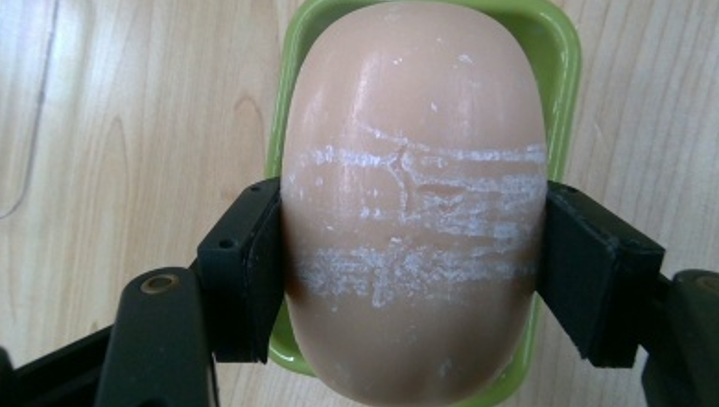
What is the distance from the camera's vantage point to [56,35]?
0.624ft

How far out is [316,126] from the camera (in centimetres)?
7.4

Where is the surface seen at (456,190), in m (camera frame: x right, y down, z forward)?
(0.017, -0.002, 0.069)

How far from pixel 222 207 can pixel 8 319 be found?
131 millimetres

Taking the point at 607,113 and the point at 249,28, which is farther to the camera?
the point at 249,28

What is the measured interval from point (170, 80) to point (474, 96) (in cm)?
15.5

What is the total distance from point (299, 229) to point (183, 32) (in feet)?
0.473

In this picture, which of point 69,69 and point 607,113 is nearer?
point 607,113

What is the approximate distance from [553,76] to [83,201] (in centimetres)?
20.5

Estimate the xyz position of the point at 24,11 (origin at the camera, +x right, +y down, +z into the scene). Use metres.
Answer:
(-0.160, -0.092, 0.193)

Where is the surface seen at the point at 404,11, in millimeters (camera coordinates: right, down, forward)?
(9, -37, 76)

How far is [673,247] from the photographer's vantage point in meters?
0.140

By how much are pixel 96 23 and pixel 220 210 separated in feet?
0.350

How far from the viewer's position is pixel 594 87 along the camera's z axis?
14.3 centimetres

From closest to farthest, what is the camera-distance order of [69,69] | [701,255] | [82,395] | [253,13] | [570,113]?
[82,395] < [570,113] < [701,255] < [253,13] < [69,69]

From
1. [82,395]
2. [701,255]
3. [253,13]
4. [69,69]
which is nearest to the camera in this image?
[82,395]

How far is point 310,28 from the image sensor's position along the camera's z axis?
0.419 ft

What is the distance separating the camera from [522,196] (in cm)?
7.2

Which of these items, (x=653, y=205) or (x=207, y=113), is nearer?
(x=653, y=205)

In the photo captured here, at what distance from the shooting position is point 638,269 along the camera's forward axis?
2.54 inches

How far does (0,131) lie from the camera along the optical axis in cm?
19.8

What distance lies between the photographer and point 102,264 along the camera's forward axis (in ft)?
0.621

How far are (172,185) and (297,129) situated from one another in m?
0.126
